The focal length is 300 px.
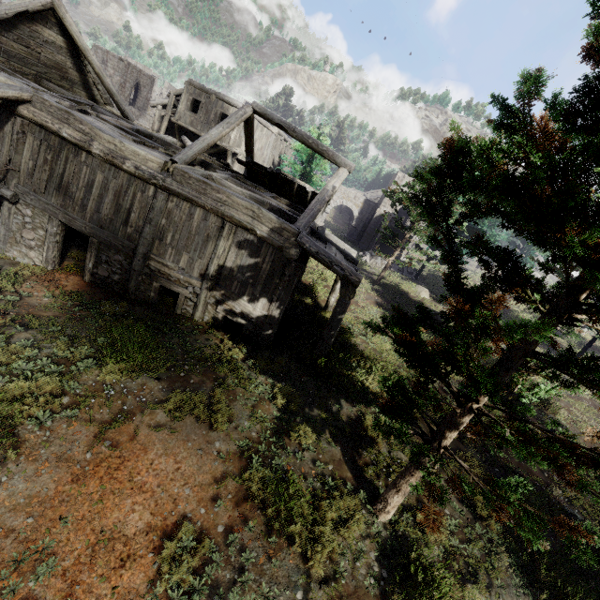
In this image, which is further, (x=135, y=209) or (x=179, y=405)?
(x=135, y=209)

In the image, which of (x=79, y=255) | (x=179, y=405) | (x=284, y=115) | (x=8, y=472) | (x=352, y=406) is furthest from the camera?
(x=284, y=115)

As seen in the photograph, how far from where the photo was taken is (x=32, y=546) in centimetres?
420

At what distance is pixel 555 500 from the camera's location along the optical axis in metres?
8.87

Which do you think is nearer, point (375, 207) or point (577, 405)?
point (577, 405)

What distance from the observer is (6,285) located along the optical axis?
28.4ft

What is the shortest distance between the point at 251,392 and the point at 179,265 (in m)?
5.01

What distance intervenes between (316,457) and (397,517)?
2.08 meters

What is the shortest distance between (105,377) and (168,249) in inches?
188

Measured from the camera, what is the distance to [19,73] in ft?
41.0

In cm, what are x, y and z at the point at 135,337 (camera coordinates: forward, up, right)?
(777, -96, -426)

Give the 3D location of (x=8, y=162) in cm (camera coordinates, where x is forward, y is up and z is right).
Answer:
(963, 441, -935)

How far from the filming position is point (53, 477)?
4875mm

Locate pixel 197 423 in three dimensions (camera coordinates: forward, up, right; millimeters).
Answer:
(6629, -2724, -2268)

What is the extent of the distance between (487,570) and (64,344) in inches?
416

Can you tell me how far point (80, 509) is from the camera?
15.5 ft

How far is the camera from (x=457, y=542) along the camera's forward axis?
658cm

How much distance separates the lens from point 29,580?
3943 millimetres

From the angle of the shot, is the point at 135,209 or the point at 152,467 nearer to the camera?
the point at 152,467

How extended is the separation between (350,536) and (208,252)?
8.35 metres

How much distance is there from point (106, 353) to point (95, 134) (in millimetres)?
6849

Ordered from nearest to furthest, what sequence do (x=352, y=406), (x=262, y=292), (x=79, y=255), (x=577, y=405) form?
(x=352, y=406)
(x=262, y=292)
(x=79, y=255)
(x=577, y=405)

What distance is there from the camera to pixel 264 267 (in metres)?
9.67
